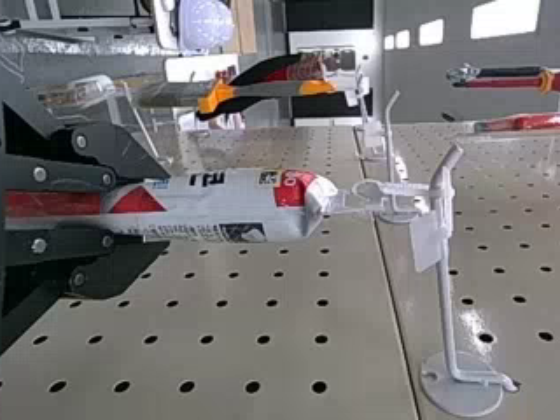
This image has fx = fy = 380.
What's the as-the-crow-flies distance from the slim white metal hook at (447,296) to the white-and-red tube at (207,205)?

Somewhere around 0.095 metres.

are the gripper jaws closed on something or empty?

They're closed around the end of a white and red package.

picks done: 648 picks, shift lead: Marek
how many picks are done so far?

648 picks

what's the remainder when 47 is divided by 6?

The remainder is 5, since 6 times 7 is 42.

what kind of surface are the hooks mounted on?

a light perforated pegboard panel

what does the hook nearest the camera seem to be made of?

It looks like white-coated metal.

